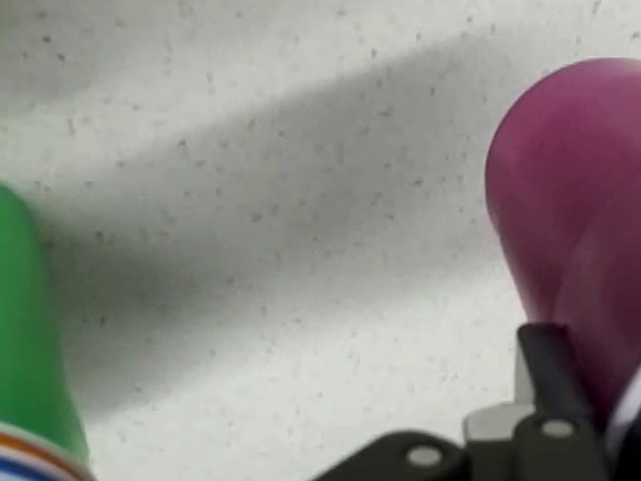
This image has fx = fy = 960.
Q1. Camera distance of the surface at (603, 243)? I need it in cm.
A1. I'd estimate 14.9cm.

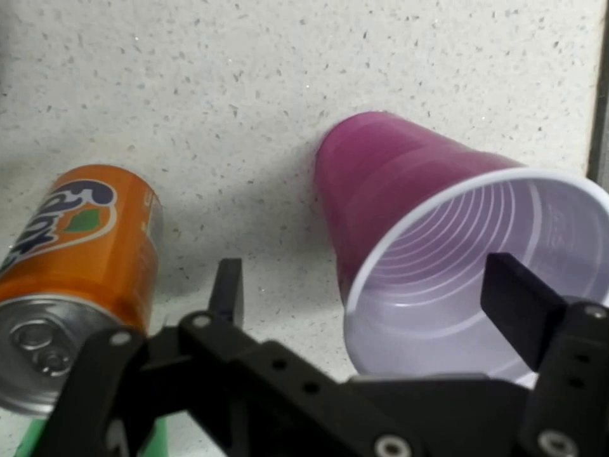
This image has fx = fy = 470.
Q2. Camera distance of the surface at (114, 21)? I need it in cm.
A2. I'd estimate 19.2cm.

